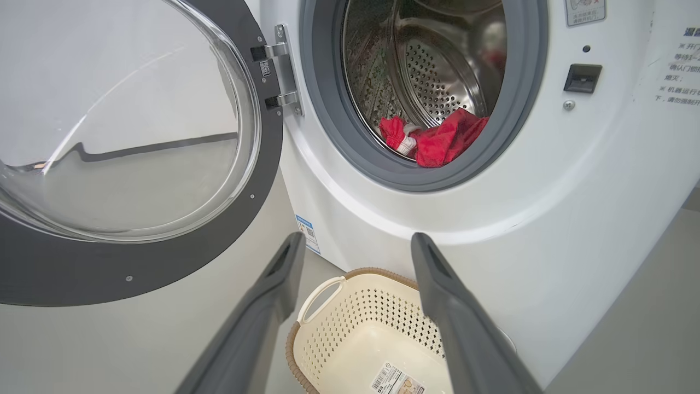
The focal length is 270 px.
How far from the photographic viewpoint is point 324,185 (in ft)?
1.703

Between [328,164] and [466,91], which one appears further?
[466,91]

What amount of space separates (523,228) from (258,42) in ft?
1.438

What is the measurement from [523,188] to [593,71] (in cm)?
12.1

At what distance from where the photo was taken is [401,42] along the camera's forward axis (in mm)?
594

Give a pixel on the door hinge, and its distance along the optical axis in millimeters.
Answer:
(290,70), 450 millimeters

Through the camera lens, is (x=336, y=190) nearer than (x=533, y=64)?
No

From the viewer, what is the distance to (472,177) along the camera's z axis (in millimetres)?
326

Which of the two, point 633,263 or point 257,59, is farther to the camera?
point 257,59

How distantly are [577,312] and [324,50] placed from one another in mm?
477

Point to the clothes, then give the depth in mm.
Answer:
[445, 140], 389 mm

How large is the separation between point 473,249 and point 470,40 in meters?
0.447

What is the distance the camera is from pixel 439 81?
611mm

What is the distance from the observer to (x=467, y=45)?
1.815 ft

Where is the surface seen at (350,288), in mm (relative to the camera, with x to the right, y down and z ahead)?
(7, 170, 492)

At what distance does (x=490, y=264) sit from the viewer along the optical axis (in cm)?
33.8

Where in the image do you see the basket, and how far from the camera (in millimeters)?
(353, 276), 485 millimeters

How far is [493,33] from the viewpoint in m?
0.510

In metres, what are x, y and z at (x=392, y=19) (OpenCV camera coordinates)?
(0.098, -0.375, 0.565)

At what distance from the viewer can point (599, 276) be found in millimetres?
253
